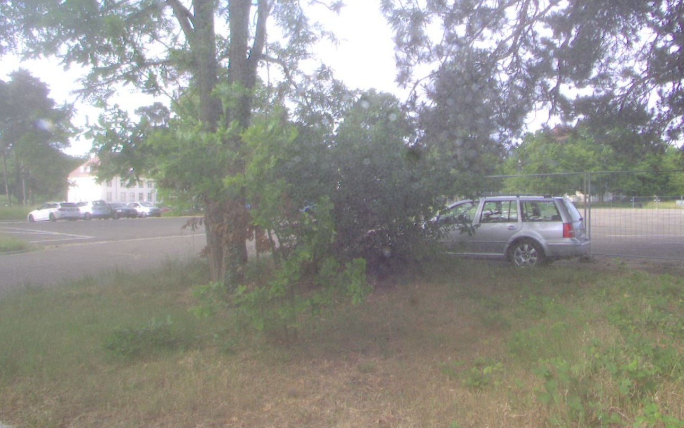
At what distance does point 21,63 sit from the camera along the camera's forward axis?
3.85 m

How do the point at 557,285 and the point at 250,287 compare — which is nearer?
the point at 250,287

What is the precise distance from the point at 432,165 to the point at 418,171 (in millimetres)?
642

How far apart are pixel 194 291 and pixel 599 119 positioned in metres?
9.50

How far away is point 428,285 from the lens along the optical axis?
25.3 ft

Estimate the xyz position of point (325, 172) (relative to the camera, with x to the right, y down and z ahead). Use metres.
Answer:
(-0.21, -0.53, 6.89)

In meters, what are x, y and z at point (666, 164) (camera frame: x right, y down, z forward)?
(6.51, -0.96, 10.09)

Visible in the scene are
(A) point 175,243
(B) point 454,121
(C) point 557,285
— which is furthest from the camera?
(A) point 175,243

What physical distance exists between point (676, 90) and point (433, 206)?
707 centimetres

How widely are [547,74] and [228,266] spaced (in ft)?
16.7

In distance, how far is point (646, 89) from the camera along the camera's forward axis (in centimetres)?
1045

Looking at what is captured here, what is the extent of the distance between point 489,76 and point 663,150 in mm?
5613

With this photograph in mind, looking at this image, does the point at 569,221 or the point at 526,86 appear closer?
the point at 526,86

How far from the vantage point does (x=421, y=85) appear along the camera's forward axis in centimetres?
691

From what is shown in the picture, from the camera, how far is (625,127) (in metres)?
10.4

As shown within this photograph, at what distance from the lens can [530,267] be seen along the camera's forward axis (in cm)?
885

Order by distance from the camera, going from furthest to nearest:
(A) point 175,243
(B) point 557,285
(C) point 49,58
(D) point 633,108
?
(A) point 175,243 > (D) point 633,108 > (B) point 557,285 > (C) point 49,58

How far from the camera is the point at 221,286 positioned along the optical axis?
7.11 meters

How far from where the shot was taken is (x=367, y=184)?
7.03 metres

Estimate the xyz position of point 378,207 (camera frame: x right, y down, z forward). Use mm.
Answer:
(487, -88, 6707)

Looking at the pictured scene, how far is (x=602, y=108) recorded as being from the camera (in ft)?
37.2

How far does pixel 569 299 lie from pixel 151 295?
559 centimetres

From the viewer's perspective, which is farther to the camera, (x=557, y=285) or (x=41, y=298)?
(x=557, y=285)
